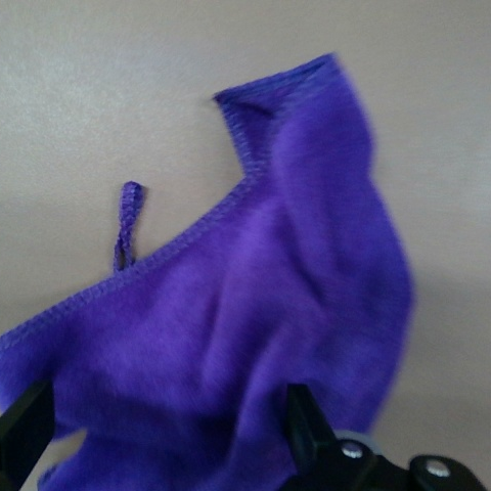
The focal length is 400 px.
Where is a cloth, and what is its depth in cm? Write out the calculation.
Position in the image: (173, 357)
Edges: (54, 387), (389, 220)
Size in pixels = sqrt((389 - 54)**2 + (387 - 220)**2) = 374 px
True size ~ 14.6 cm
Depth = focal length * true size / size in pixels = 400 * 14.6 / 374 = 15.6 cm
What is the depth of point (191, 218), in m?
0.17
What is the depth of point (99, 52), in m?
0.17
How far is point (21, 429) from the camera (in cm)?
12.3
